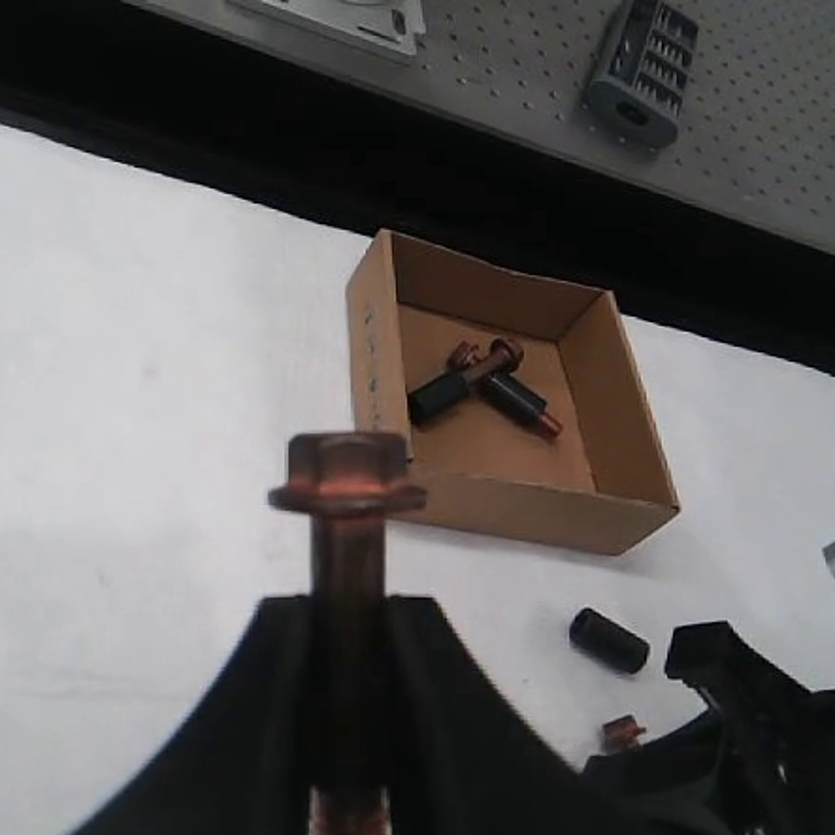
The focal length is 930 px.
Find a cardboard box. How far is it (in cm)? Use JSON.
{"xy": [585, 359], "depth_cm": 53.1}
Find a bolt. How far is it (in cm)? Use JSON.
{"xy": [345, 481], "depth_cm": 10.9}
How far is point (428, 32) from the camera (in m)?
0.599
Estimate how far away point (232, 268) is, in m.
0.495
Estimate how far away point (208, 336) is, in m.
0.461
